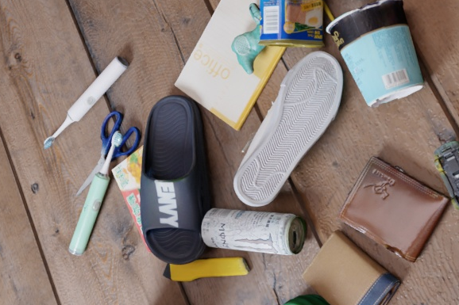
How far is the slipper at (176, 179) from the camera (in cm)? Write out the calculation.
Edge pixels: (176, 95), (176, 264)
True size across the line of sight ~ 25.5 cm
Size in the image = 264 - 95 = 169 px
Focal length ~ 730 px
Depth = focal length * true size / size in the image = 730 * 25.5 / 169 = 110.1 cm
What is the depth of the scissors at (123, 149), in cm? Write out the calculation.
Edge pixels: (112, 110), (80, 193)
True size across the line of sight ~ 14.9 cm
Size in the image = sqrt((112 - 80)**2 + (193 - 110)**2) = 89 px
Depth = focal length * true size / size in the image = 730 * 14.9 / 89 = 122.2 cm
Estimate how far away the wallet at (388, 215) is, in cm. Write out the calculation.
Edge pixels: (353, 185), (432, 232)
True size across the line of sight ~ 12.1 cm
Size in the image = sqrt((432 - 353)**2 + (232 - 185)**2) = 92 px
Depth = focal length * true size / size in the image = 730 * 12.1 / 92 = 96.0 cm
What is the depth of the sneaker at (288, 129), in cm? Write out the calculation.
Edge pixels: (329, 53), (250, 206)
True size across the line of sight ~ 24.5 cm
Size in the image = sqrt((329 - 250)**2 + (206 - 53)**2) = 172 px
Depth = focal length * true size / size in the image = 730 * 24.5 / 172 = 104.0 cm
